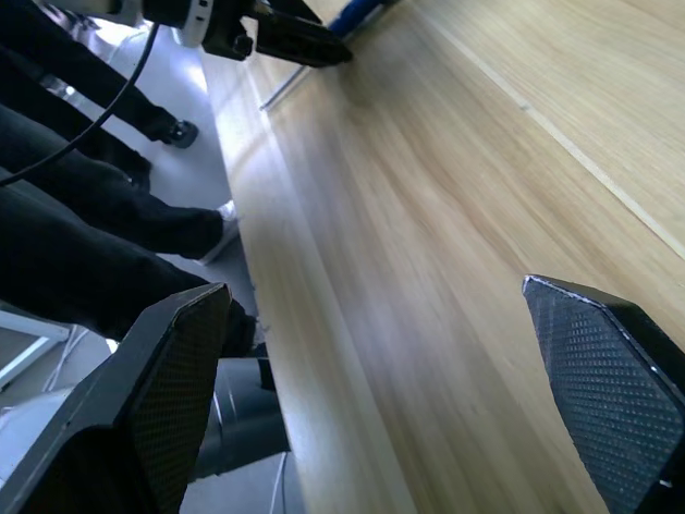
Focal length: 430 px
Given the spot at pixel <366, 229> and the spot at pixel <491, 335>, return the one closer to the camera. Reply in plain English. Between the spot at pixel <366, 229> and the spot at pixel <491, 335>, the one that comes first in depth is the spot at pixel <491, 335>.
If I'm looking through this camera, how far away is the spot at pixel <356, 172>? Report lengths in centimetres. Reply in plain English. The distance from the camera to the spot at pixel <356, 172> comes out to 26.5 centimetres.
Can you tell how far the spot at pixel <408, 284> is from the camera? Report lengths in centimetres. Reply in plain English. The distance between the lens and the spot at pixel <408, 284> is 21.4 centimetres.
